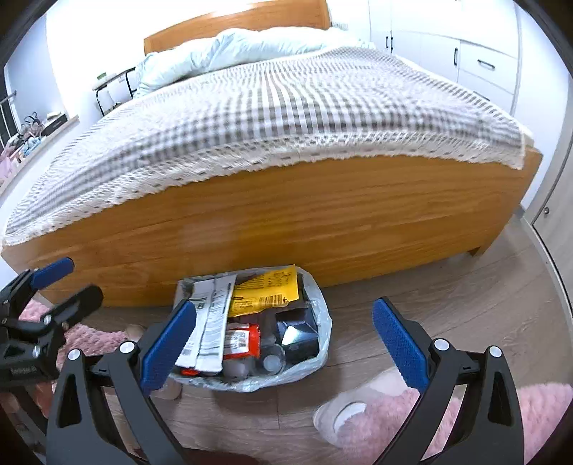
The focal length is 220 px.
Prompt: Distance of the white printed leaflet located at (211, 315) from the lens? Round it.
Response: Estimated at 0.33 m.

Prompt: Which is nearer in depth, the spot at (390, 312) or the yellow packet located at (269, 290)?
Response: That's the spot at (390, 312).

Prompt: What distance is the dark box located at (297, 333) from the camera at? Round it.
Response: 0.33 m, roughly.

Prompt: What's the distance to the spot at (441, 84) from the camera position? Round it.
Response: About 0.31 m from the camera.

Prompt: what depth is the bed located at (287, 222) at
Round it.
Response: 0.31 m, roughly.

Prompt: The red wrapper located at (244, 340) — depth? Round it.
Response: Close to 0.31 m.

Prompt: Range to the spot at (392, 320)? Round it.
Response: Estimated at 0.09 m.

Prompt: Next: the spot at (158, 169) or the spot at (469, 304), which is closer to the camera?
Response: The spot at (158, 169), by the look of it.

